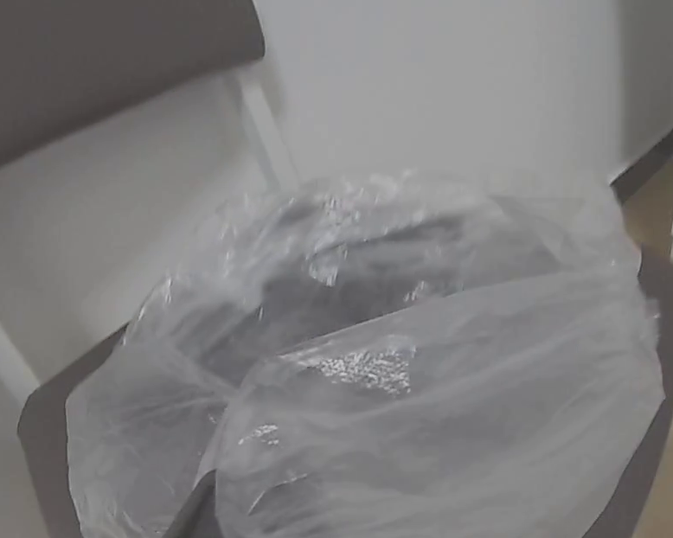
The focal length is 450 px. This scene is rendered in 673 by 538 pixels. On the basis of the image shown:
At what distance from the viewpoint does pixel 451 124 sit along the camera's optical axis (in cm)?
67.0

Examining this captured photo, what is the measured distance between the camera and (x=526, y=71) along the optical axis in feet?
2.382

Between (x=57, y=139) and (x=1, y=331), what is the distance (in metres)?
0.165

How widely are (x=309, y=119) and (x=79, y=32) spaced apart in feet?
1.004

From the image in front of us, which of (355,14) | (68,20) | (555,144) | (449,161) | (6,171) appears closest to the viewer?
(68,20)

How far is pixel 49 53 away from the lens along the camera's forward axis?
0.885 feet

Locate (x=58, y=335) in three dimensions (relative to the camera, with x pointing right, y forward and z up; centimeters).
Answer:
(-31.6, 44.9, -8.1)

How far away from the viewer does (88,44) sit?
29.0 centimetres

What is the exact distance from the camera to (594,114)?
2.920 feet

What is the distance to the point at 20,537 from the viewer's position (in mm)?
251

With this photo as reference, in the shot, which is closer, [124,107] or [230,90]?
[124,107]

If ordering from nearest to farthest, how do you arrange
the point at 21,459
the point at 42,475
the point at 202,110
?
the point at 42,475, the point at 21,459, the point at 202,110

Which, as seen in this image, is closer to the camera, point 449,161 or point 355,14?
point 355,14

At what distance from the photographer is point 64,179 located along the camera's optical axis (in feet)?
1.311

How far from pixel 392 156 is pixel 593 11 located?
597mm

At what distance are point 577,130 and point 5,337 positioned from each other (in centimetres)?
101.5

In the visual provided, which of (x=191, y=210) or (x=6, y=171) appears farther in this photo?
(x=191, y=210)

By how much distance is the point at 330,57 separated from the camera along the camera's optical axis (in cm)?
52.4

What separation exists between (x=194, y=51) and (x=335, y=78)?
225 mm

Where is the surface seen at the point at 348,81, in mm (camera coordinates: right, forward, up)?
(20, 550, 238)

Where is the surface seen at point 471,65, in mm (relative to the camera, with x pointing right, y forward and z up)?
(216, 652, 307)

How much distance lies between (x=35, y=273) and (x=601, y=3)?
3.654 ft

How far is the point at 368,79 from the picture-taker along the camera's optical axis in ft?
1.853
